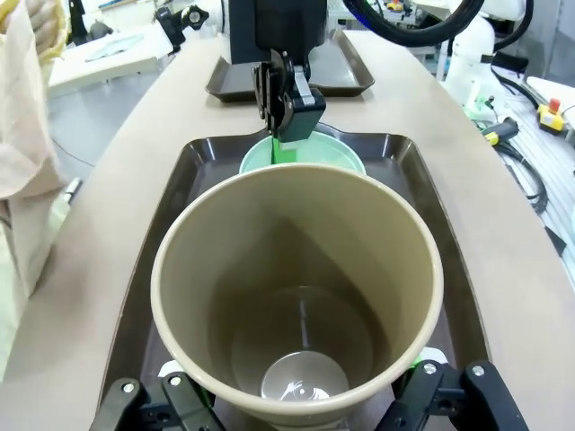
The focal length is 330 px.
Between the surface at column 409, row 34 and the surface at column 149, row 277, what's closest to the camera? the surface at column 409, row 34
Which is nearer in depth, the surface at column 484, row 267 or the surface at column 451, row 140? the surface at column 484, row 267
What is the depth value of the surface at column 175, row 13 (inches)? about 8.1 in
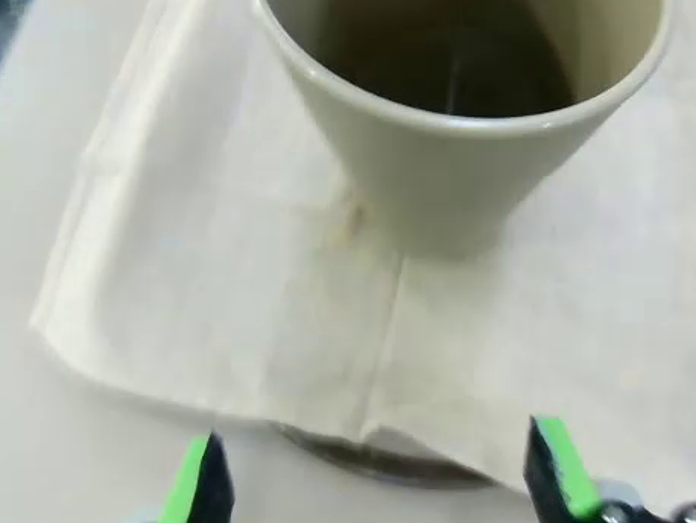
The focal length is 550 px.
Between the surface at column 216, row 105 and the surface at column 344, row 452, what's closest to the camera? the surface at column 344, row 452
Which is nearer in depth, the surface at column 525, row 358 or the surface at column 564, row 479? the surface at column 564, row 479
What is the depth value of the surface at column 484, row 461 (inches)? about 8.0 in
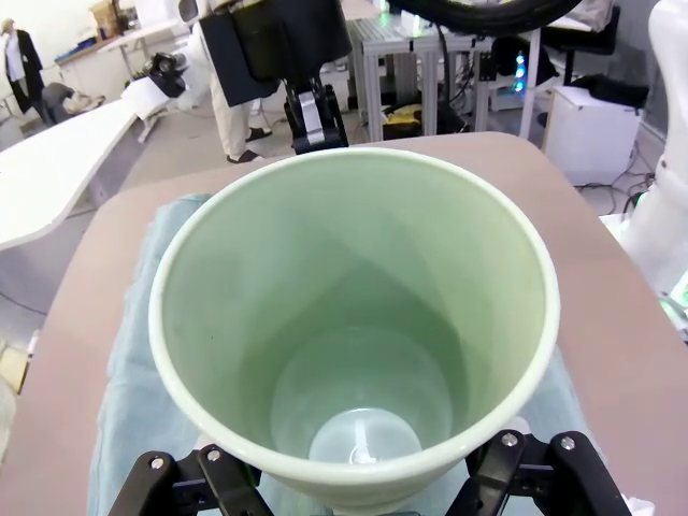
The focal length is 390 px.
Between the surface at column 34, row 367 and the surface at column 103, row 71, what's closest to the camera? the surface at column 34, row 367
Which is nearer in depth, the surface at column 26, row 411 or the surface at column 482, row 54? the surface at column 26, row 411
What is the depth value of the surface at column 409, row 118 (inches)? about 75.3 in
